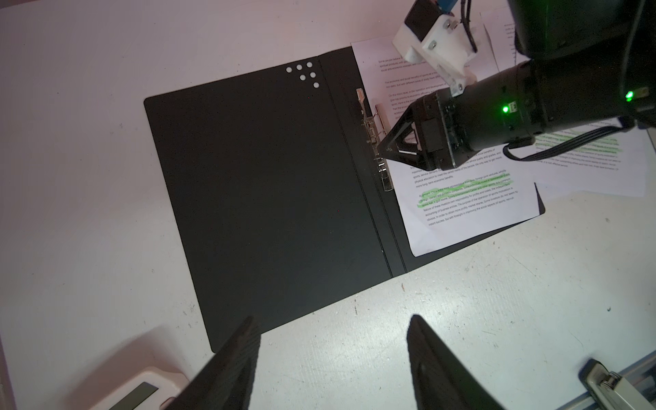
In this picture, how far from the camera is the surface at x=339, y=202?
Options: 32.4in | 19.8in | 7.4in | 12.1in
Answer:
12.1in
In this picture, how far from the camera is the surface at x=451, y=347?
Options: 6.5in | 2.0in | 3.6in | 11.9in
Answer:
11.9in
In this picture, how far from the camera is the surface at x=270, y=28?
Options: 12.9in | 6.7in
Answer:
12.9in
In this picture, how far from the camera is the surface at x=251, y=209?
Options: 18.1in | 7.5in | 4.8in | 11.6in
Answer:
11.6in
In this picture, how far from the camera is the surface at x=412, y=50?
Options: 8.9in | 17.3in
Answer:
8.9in
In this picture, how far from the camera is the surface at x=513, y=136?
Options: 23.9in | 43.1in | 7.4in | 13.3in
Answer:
7.4in
